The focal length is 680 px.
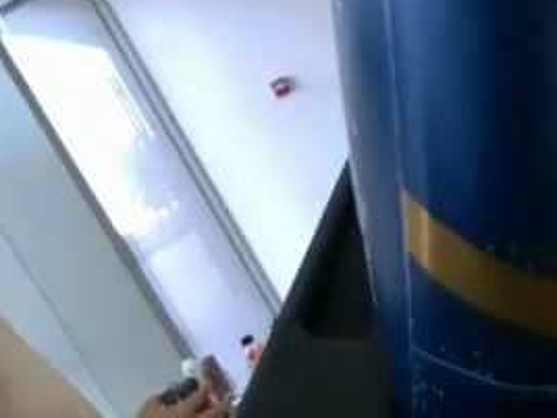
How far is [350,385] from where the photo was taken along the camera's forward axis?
0.073 m

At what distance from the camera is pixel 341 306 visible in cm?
8.5

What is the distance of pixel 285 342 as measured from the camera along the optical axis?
80 millimetres

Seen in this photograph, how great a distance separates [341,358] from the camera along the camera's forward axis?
0.251 ft

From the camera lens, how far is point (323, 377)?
7.5cm

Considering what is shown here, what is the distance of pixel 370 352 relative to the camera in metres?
0.077
